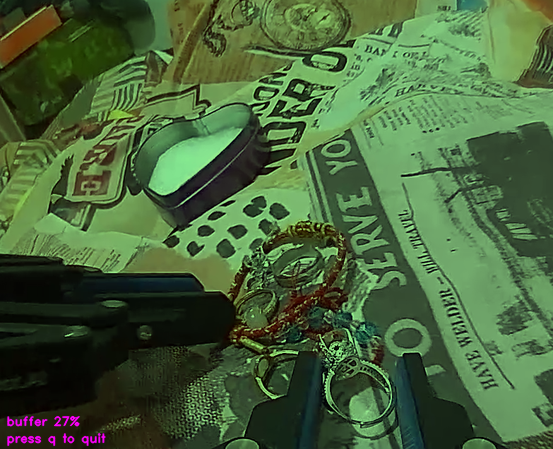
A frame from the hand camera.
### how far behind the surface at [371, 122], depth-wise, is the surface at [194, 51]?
14.1 in

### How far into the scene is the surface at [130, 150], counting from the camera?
15.7 in

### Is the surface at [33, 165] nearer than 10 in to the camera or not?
no

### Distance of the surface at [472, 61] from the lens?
13.9 in

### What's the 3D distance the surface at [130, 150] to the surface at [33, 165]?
26.3 in

